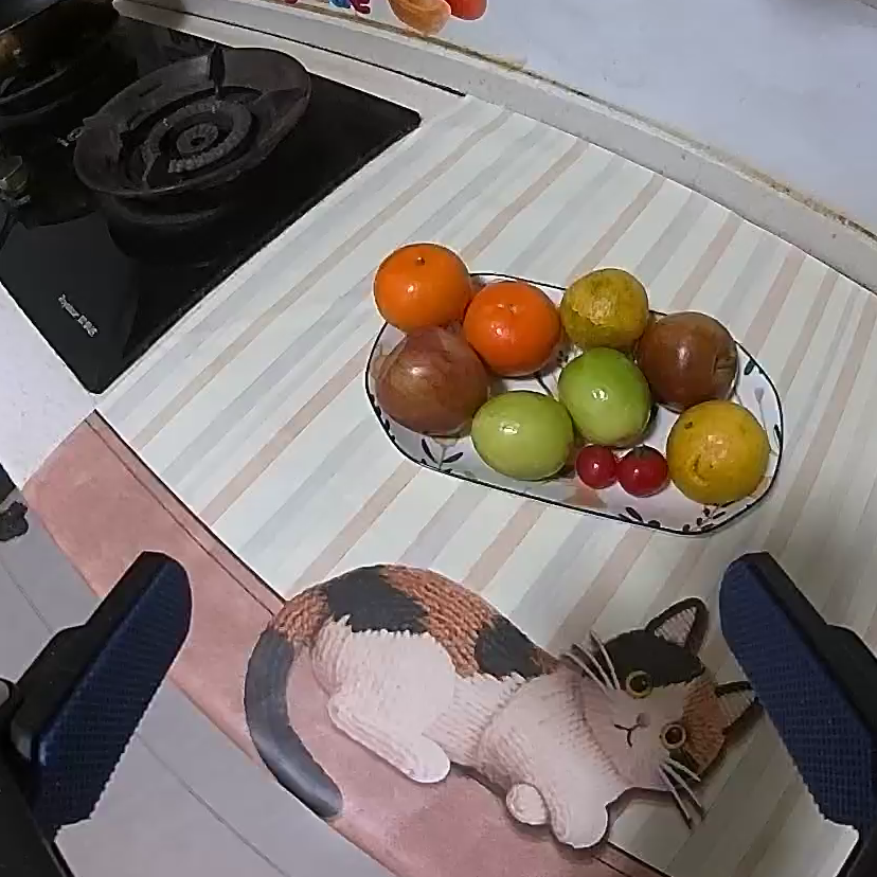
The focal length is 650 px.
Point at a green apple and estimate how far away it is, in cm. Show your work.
Location: (526, 439)
Endpoints: (471, 435), (573, 435)
Span in the image = 573 − 471 = 102 px
True span ≈ 5.9 cm
Distance = focal length × true span ÷ span in the image = 650 × 5.9 ÷ 102 = 37.6 cm
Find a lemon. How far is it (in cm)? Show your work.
Location: (603, 309)
Endpoints: (560, 307), (648, 309)
Span in the image = √((648 − 560)² + (309 − 307)²) = 88 px
True span ≈ 5.6 cm
Distance = focal length × true span ÷ span in the image = 650 × 5.6 ÷ 88 = 41.4 cm
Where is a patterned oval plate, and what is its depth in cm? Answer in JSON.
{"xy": [455, 458], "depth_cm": 39.9}
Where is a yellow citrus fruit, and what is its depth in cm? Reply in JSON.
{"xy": [714, 448], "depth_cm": 34.3}
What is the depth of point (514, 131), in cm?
60.0
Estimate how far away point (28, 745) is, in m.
0.06
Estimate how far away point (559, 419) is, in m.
0.37
